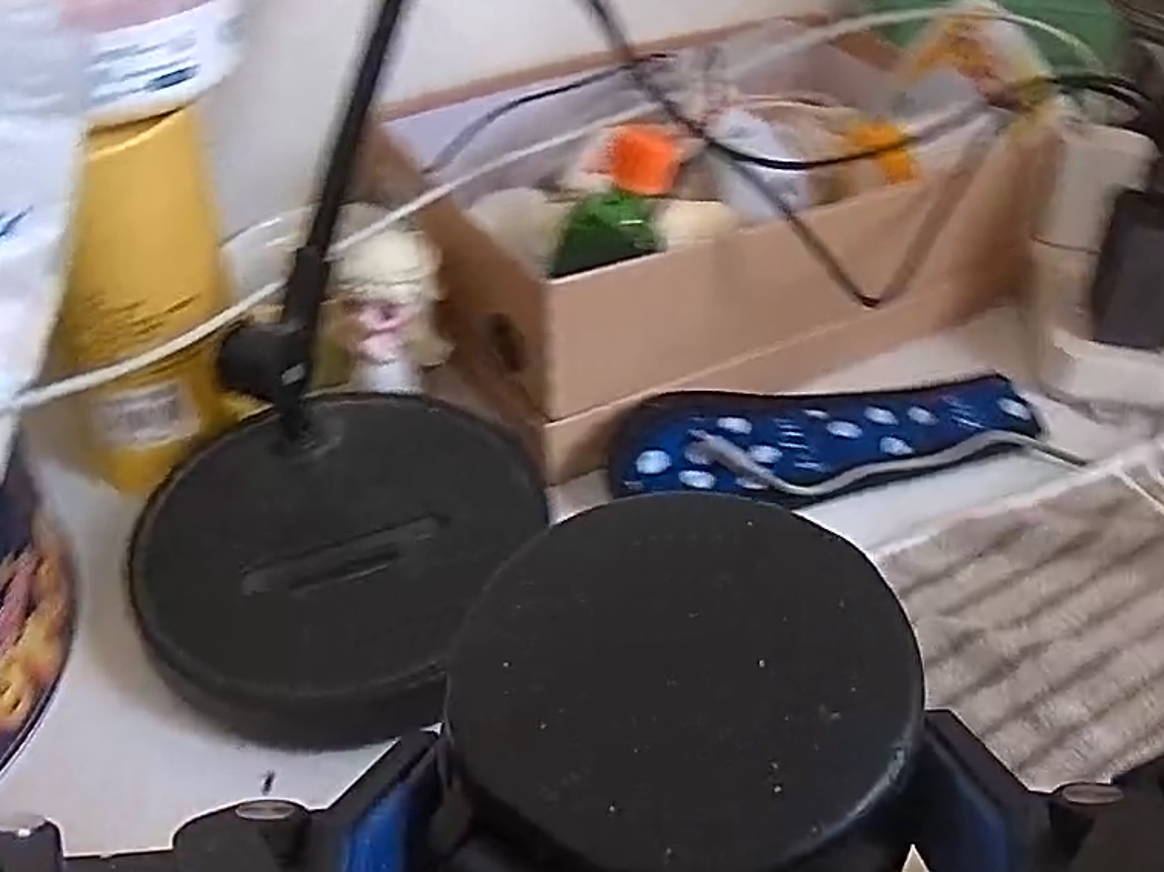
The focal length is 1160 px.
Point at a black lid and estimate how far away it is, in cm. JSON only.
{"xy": [686, 689], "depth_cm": 11.9}
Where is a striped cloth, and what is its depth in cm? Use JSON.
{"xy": [1147, 599], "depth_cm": 41.4}
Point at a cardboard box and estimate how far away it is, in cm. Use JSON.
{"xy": [746, 314], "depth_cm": 45.8}
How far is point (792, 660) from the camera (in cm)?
12.1
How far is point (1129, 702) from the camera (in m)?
0.380
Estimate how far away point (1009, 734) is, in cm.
37.1
